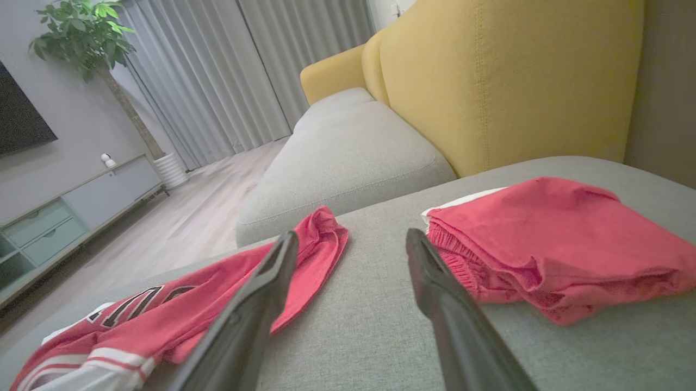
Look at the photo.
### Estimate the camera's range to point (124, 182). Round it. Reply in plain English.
Roughly 8 ft.

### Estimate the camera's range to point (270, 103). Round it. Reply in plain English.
Roughly 12 ft.

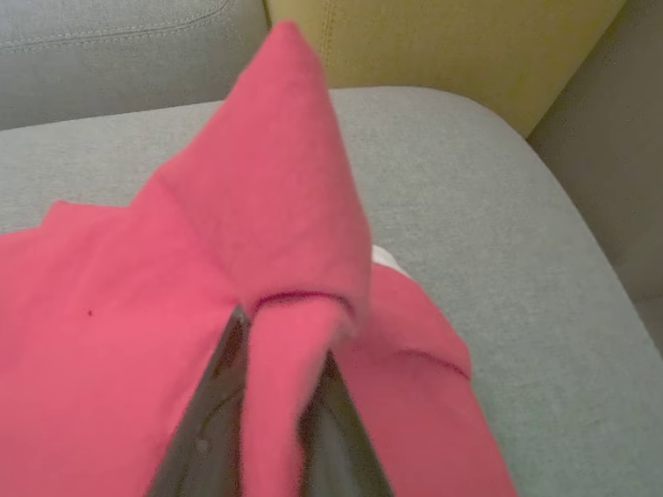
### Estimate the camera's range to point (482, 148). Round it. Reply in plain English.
Roughly 1 ft.

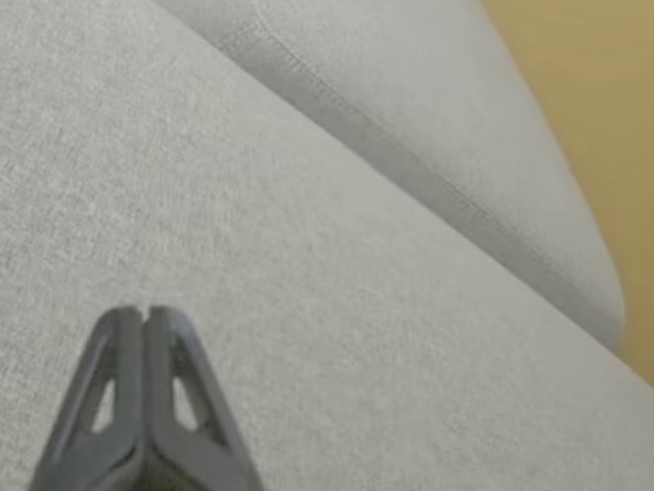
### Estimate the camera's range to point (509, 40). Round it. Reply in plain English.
Roughly 5 ft.

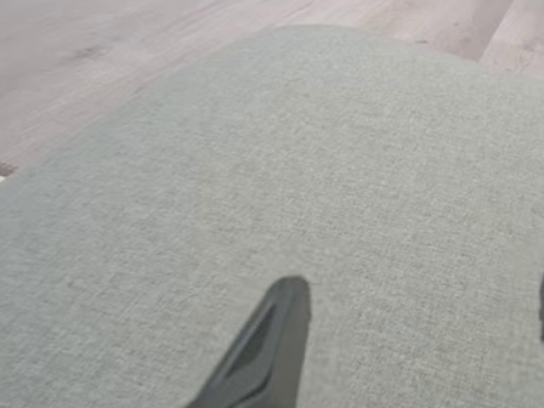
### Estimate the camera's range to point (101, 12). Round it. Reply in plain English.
Roughly 5 ft.

